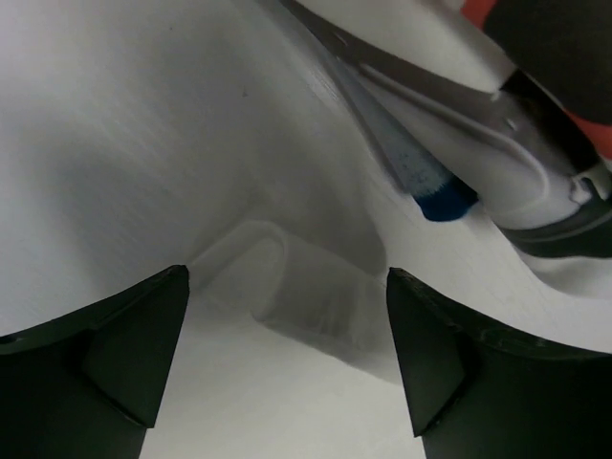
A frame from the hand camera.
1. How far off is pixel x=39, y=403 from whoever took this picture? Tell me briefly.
The depth of pixel x=39, y=403 is 66mm.
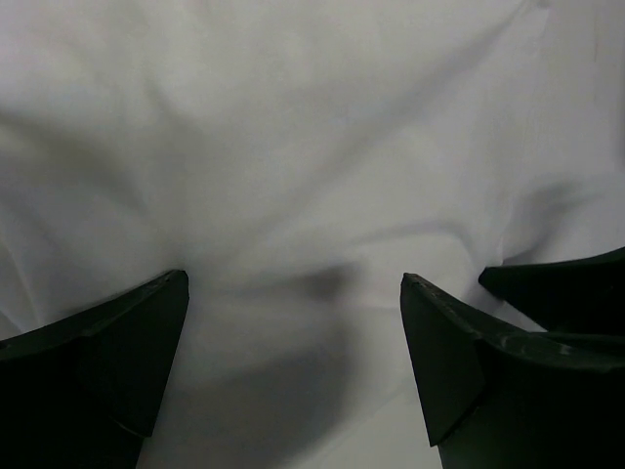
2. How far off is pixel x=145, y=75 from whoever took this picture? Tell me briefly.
The depth of pixel x=145, y=75 is 133mm.
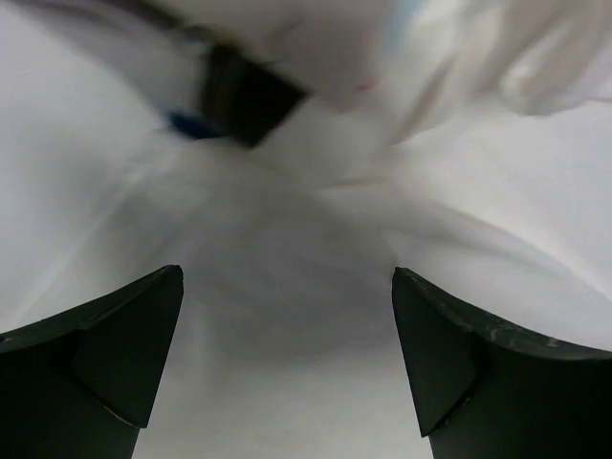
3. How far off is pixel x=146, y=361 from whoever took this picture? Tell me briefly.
The depth of pixel x=146, y=361 is 117mm.
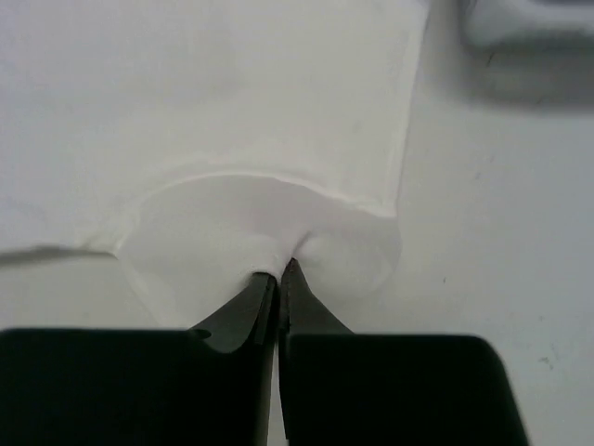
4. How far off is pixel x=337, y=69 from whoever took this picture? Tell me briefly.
The depth of pixel x=337, y=69 is 313mm.
